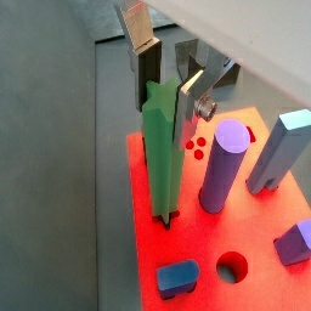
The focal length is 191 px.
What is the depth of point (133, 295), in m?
0.260
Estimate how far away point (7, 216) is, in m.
0.219
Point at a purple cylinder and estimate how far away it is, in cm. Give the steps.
Pixel: (220, 167)
Opposite edges: (208, 162), (237, 169)
Size in pixels = sqrt((237 - 208)**2 + (169 - 162)**2) = 30 px
Physical size ~ 3.0 cm
Depth = focal length * physical size / size in pixels = 191 * 3.0 / 30 = 19.1 cm
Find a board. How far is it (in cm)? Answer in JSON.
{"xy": [249, 240], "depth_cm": 23.5}
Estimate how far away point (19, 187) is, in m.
0.241
